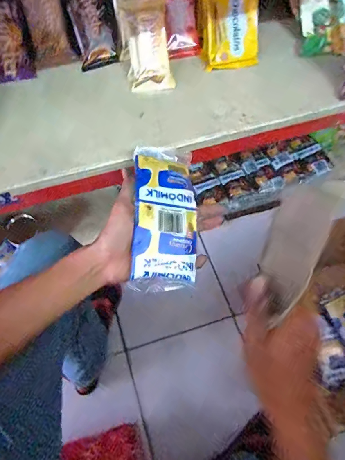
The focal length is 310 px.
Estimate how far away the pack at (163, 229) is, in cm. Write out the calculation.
Edges: (167, 151), (162, 291)
Actual size: about 18.0 cm
Size in pixels = sqrt((167 - 162)^2 + (291 - 151)^2) = 140 px
Distance from the camera = focal length * actual size / size in pixels = 310 * 18.0 / 140 = 39.9 cm
